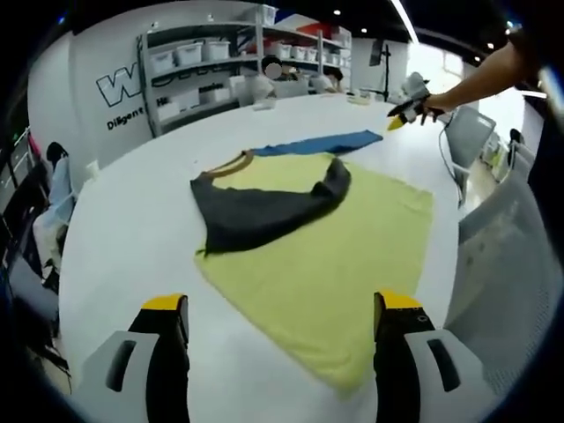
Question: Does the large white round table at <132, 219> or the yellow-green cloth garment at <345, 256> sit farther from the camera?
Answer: large white round table

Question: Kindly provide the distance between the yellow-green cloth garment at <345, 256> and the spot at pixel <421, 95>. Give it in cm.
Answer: 47.0

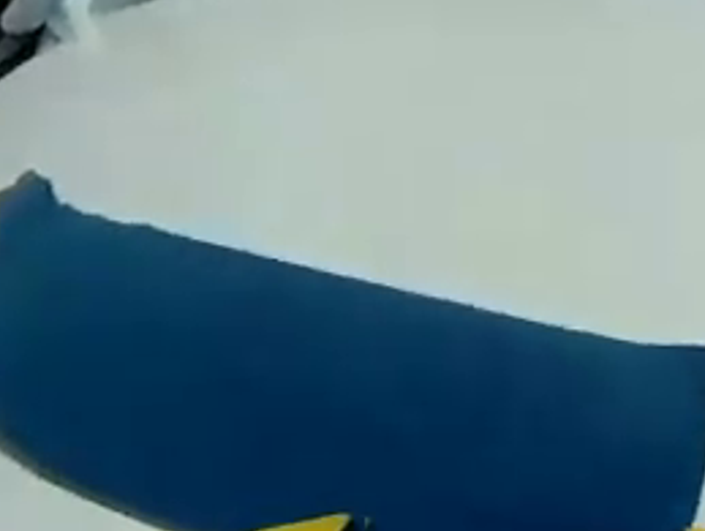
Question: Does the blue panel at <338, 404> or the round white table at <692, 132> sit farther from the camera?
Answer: round white table

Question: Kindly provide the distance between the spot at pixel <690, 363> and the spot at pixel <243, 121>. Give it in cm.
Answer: 30.7

